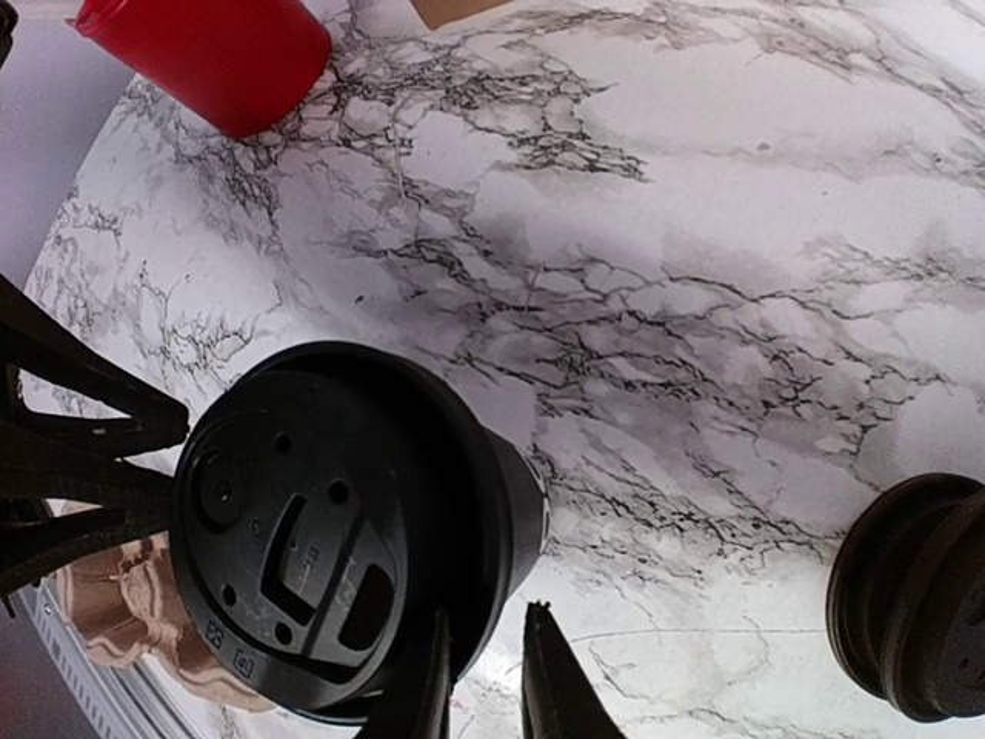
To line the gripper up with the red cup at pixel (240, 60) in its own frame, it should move 5.6 in to the left and 5.4 in up.
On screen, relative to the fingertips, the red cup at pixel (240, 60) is higher.
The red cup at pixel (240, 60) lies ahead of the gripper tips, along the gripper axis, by 9.9 in.
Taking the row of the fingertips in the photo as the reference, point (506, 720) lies below it.
